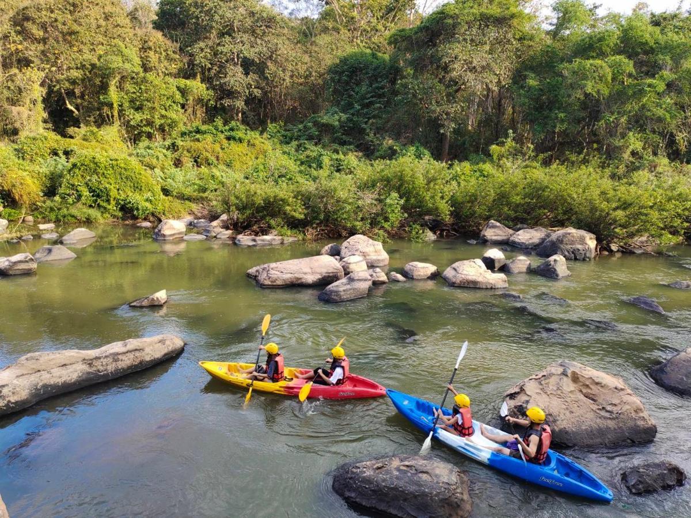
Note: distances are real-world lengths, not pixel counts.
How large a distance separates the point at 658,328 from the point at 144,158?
2506cm

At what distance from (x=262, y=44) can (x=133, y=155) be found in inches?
492

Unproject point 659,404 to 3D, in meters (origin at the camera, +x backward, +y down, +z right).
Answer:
(-7.88, 2.36, 5.11)

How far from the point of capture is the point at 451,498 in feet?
17.7

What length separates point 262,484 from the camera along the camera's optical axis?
602cm

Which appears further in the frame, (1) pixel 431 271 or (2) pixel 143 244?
(2) pixel 143 244

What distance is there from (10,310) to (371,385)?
30.5 feet

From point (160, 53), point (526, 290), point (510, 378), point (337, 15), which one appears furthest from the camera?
point (337, 15)

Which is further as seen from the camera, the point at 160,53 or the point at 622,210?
the point at 160,53

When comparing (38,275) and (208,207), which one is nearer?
(38,275)

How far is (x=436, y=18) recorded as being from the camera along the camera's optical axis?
92.6 ft

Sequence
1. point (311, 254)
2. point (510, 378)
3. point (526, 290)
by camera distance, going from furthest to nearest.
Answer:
point (311, 254) > point (526, 290) > point (510, 378)

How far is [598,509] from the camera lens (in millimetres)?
5633

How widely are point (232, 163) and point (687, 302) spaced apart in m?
23.5

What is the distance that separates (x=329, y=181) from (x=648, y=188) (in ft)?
42.4

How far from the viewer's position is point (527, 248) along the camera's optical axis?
1961 cm

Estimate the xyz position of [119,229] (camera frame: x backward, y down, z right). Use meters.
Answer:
(-22.34, -1.34, -10.43)

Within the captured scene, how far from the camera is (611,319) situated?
459 inches

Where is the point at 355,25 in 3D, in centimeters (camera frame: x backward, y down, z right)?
(-3925, -1897, 77)

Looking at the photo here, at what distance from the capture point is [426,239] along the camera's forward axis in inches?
853

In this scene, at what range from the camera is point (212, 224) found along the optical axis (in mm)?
22250

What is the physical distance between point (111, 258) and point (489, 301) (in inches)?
504

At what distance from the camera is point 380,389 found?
26.1 ft
